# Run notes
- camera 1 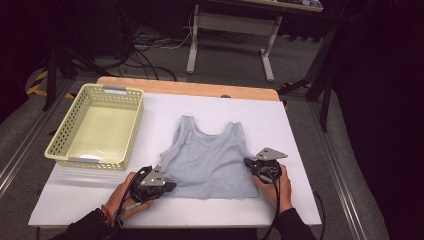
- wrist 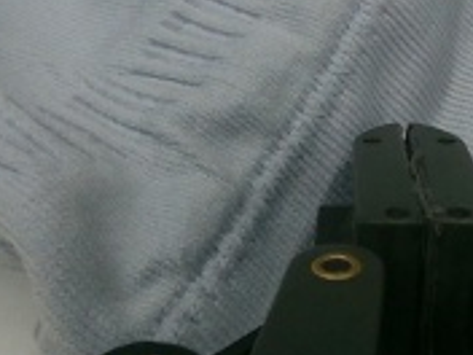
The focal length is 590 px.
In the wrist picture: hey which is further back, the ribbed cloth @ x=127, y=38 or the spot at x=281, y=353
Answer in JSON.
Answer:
{"result": "ribbed cloth @ x=127, y=38"}
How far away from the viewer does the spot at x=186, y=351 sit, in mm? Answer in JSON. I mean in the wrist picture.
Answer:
{"result_mm": 67}
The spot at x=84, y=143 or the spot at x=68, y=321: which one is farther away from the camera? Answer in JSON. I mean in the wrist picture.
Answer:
{"result": "spot at x=84, y=143"}
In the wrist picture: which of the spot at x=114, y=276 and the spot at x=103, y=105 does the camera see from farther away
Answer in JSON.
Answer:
{"result": "spot at x=103, y=105"}
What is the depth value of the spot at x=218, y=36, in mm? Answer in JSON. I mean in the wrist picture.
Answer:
{"result_mm": 161}
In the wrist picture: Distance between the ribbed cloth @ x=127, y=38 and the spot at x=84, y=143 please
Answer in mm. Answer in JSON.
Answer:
{"result_mm": 36}
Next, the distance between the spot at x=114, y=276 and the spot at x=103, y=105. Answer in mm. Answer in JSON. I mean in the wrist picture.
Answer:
{"result_mm": 52}
